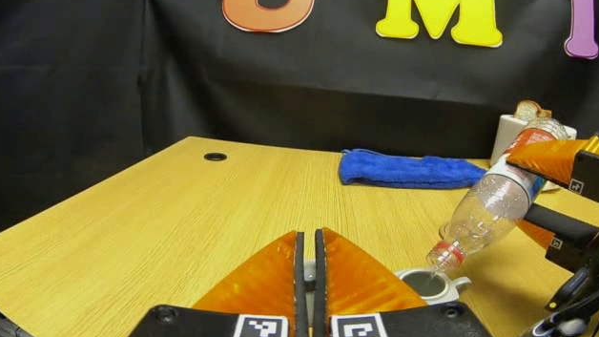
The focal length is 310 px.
distance from the spot at (438, 93) to the toaster at (509, 133) is roughly twenty-one centimetres
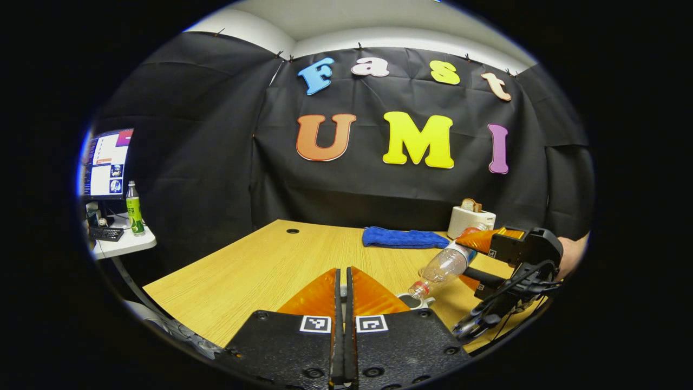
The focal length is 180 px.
distance from the blue cloth at (405, 238) to the spot at (318, 249) is roughly thirty-two centimetres
